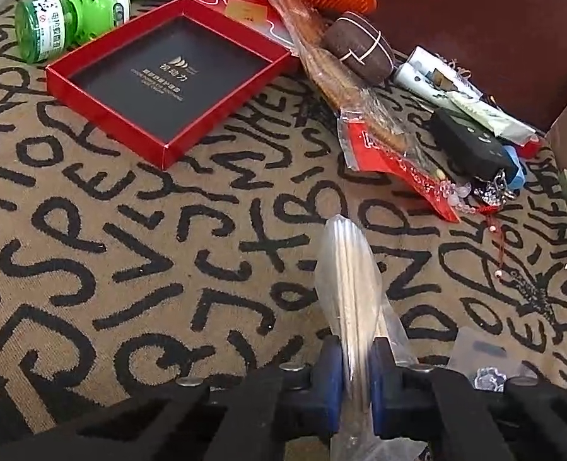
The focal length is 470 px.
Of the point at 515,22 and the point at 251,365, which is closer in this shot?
the point at 251,365

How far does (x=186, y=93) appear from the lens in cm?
28.2

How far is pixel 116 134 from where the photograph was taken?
243 mm

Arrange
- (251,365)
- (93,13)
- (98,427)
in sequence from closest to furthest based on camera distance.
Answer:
(98,427) < (251,365) < (93,13)

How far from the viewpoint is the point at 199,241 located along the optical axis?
0.216 metres

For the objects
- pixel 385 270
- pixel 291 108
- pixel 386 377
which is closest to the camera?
pixel 386 377

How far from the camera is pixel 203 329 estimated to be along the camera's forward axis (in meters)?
0.182

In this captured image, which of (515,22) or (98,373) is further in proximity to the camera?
(515,22)

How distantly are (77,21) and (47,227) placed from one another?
16.8cm

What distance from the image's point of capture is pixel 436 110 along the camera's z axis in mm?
365

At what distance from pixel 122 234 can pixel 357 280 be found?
109 millimetres

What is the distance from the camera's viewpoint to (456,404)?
8.0 centimetres

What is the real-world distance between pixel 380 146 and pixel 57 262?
180 millimetres

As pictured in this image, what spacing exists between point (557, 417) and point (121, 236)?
0.182m

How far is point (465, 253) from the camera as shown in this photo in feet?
0.901

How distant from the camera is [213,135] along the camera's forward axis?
281 mm

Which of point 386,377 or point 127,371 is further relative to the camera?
point 127,371

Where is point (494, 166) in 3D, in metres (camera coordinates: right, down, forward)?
(0.150, -0.047, 0.311)

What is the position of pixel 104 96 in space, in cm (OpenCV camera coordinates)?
(-10.8, -7.8, 25.7)

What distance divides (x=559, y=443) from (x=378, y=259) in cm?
18.4

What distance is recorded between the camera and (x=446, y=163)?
0.346 metres

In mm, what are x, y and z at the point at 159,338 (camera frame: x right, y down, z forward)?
(-48, 41, 172)

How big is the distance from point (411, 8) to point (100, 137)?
0.358 metres
